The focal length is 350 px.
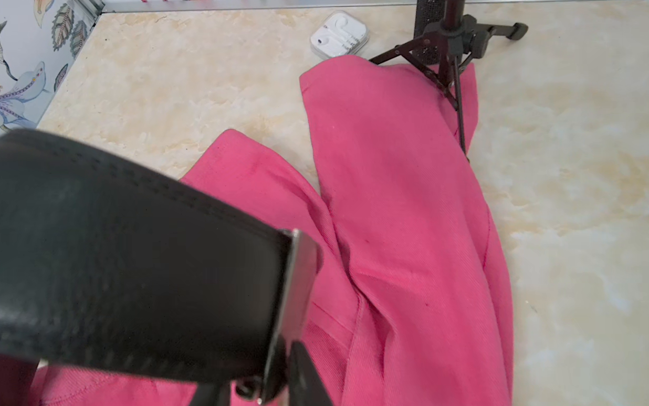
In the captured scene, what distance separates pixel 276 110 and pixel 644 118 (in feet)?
1.129

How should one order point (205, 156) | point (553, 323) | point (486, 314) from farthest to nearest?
point (205, 156)
point (553, 323)
point (486, 314)

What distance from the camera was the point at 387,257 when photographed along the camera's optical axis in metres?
0.334

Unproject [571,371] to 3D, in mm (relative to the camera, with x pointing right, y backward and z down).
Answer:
(174, -309, 111)

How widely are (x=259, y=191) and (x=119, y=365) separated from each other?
0.315 metres

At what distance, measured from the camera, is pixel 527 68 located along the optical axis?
39.2cm

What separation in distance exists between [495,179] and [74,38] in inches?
31.30

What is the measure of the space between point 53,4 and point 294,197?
0.655 meters

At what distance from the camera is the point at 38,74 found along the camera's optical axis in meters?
0.584

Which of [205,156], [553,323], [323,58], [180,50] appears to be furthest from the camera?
[180,50]

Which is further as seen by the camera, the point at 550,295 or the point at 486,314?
the point at 550,295

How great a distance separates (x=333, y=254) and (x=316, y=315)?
0.053m

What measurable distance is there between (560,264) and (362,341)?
0.571 feet

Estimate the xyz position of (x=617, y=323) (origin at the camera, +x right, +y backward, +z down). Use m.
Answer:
(0.208, -0.314, 0.080)

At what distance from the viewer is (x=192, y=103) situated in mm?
471

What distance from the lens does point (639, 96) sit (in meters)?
0.365

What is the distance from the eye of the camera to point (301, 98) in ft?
1.418

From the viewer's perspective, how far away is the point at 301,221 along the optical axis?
34.4 centimetres

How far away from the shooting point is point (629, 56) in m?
0.378

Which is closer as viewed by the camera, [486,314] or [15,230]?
[15,230]

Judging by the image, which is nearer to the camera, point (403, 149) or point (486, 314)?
point (486, 314)

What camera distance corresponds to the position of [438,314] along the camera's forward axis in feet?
1.030

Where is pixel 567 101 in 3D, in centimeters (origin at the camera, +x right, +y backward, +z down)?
(22.3, -37.5, -9.2)
